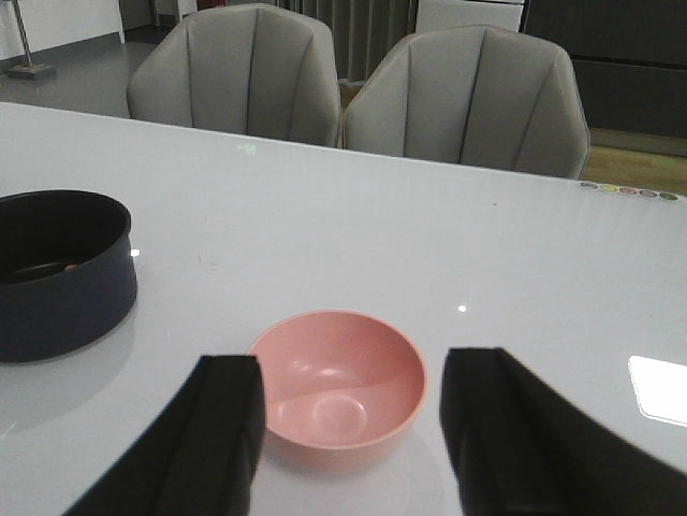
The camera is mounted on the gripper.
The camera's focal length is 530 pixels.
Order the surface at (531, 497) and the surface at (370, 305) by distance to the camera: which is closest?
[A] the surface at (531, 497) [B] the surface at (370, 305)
A

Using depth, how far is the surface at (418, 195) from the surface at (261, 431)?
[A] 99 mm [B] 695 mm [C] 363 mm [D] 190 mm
B

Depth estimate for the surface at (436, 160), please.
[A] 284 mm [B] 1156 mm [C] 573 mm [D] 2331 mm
B

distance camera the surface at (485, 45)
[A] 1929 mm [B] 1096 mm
B

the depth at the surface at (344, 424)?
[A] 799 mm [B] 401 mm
B

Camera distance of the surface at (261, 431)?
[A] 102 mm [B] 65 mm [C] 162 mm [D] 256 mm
A

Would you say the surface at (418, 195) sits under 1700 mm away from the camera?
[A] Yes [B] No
A

